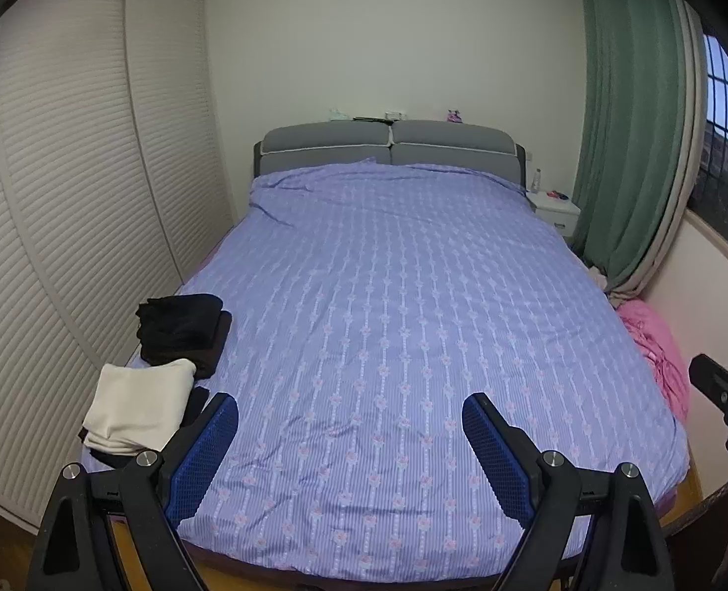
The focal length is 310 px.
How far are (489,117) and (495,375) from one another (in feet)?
7.406

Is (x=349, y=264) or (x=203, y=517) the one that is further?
(x=349, y=264)

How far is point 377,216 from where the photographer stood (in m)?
1.443

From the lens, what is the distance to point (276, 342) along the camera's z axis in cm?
79.2

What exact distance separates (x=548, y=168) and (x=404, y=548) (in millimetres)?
2902

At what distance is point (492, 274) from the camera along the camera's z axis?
1063mm

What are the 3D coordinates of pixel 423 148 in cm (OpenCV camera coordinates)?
(42.5, -103.6, 197.0)

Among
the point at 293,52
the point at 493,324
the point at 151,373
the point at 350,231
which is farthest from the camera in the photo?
the point at 293,52

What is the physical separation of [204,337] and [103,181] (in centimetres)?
128.2

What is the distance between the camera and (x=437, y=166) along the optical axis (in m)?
1.919

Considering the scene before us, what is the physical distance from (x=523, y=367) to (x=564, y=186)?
2.480m

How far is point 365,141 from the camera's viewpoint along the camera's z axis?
6.545 ft

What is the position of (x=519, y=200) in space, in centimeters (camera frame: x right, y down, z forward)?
(105.3, -65.1, 182.5)

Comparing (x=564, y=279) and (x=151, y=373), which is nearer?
(x=151, y=373)

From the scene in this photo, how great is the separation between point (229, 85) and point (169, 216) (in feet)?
4.216

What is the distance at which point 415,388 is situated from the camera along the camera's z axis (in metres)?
0.682

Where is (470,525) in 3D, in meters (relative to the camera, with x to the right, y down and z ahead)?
(0.206, 0.423, 0.430)

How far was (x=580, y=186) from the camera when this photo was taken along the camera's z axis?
215.0cm

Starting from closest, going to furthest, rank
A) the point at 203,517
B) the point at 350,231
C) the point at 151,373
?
the point at 203,517
the point at 151,373
the point at 350,231

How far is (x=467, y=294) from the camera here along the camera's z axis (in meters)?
0.965

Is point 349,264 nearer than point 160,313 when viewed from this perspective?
No

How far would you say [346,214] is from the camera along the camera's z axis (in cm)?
145.7

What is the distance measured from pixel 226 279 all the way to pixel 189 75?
6.634 feet
